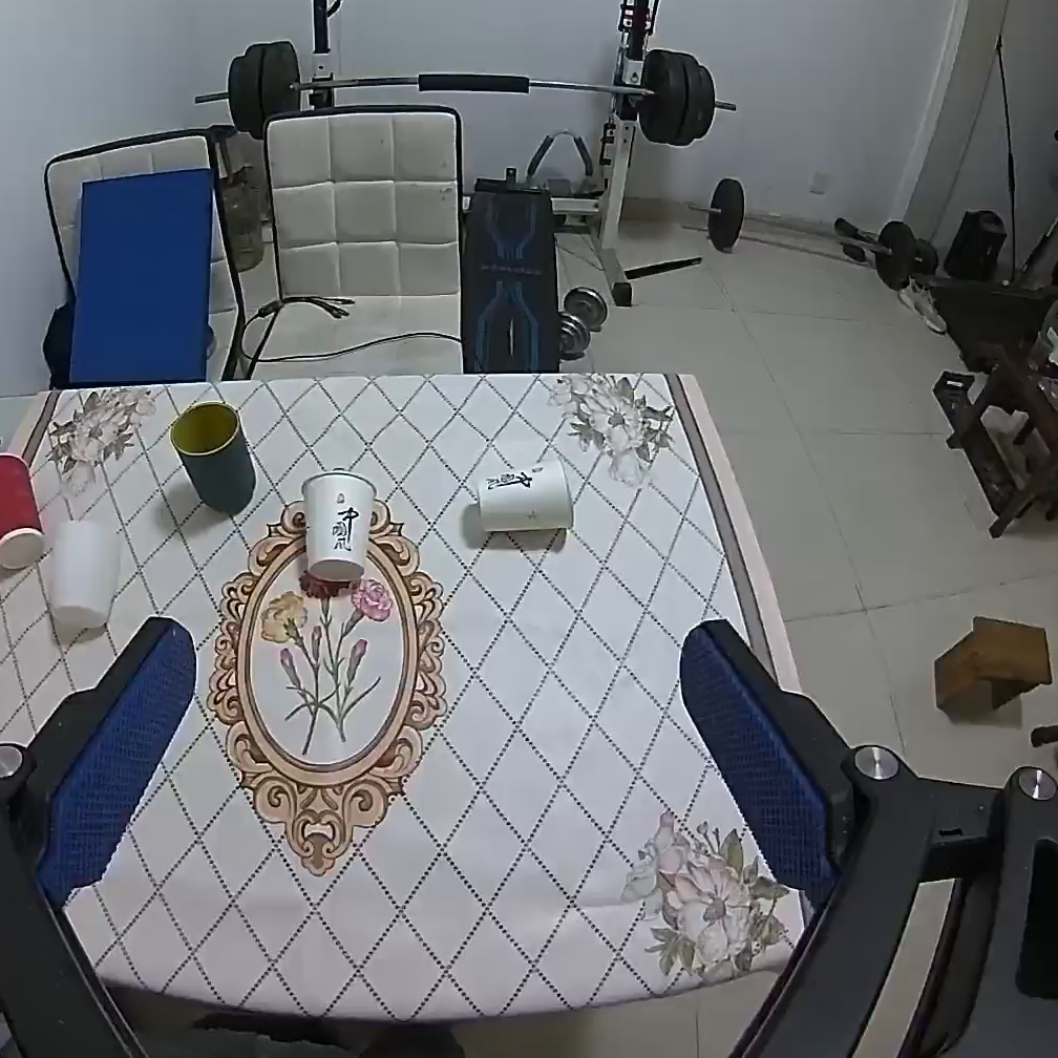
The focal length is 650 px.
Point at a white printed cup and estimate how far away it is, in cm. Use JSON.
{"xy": [338, 524], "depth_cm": 58.1}
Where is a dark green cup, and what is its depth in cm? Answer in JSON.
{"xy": [215, 456], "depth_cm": 58.2}
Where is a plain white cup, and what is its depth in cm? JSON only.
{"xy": [81, 574], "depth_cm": 54.1}
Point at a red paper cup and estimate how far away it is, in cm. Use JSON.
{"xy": [5, 508], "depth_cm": 57.8}
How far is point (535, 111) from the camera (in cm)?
207.3
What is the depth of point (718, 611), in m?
0.578
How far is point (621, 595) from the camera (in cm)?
59.4
